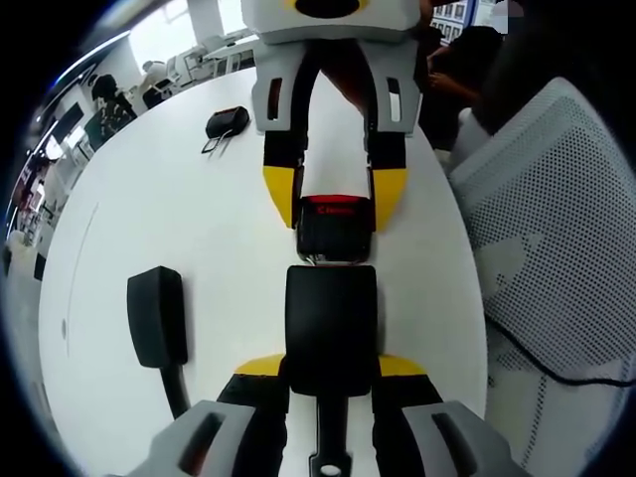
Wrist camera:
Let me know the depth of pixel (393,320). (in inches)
Around 5.1 in
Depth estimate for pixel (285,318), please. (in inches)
Around 4.1 in
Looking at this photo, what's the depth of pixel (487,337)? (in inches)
Around 5.5 in
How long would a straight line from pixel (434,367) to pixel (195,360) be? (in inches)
Around 6.7 in
